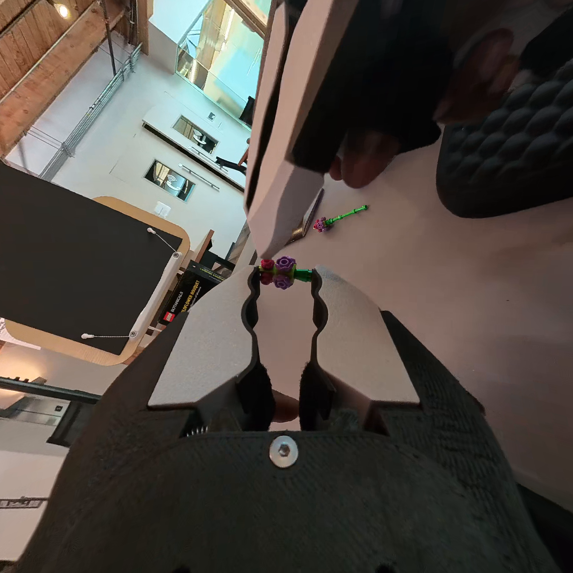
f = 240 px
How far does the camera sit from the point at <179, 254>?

Approx. 56 centimeters.

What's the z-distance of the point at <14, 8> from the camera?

Approx. 268 centimeters.

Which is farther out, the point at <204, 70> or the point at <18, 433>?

The point at <204, 70>.

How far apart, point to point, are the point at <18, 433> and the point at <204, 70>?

Approx. 687 centimeters.

